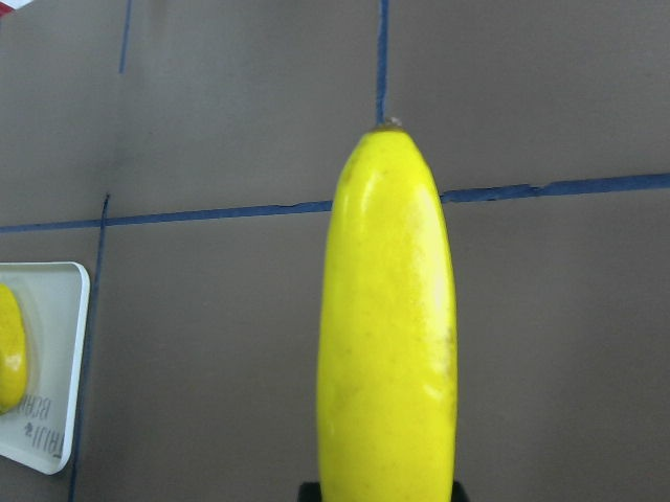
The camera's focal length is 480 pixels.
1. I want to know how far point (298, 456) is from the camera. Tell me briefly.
43.0 cm from the camera.
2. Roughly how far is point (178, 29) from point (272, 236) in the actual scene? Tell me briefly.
roughly 32.1 cm
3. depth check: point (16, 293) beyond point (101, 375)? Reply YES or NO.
YES.
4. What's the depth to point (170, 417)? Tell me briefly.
Close to 52.0 cm.
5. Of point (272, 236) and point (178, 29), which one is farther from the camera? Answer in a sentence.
I'd go with point (178, 29).
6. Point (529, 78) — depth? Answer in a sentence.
The camera is 37.1 cm from point (529, 78).
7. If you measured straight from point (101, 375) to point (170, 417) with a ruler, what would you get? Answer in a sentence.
That's roughly 13.2 cm.
